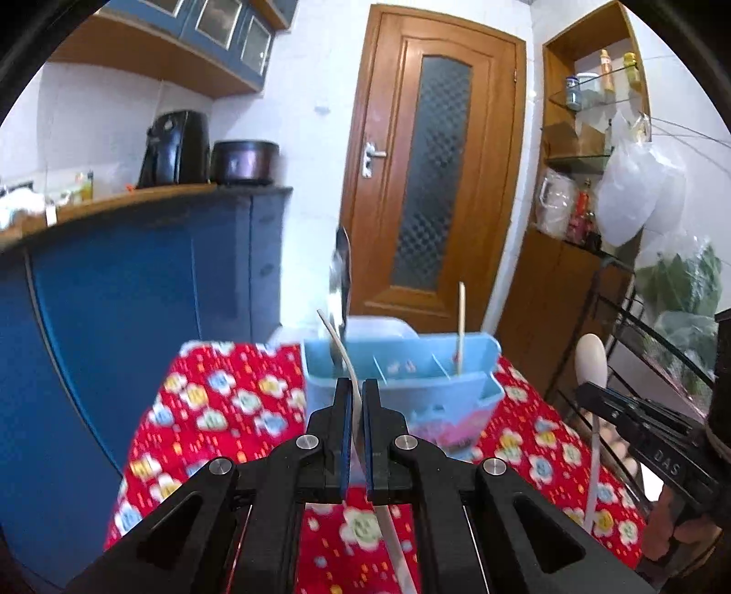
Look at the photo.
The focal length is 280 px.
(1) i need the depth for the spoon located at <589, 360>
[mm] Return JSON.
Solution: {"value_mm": 153}
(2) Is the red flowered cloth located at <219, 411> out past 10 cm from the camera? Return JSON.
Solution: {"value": true}
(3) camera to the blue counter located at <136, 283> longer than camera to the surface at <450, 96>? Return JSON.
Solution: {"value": false}
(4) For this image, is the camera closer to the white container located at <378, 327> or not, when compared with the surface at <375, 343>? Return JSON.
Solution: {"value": false}
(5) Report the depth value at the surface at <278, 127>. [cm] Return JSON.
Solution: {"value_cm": 115.0}
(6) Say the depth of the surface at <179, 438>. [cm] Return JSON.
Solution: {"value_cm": 24.4}
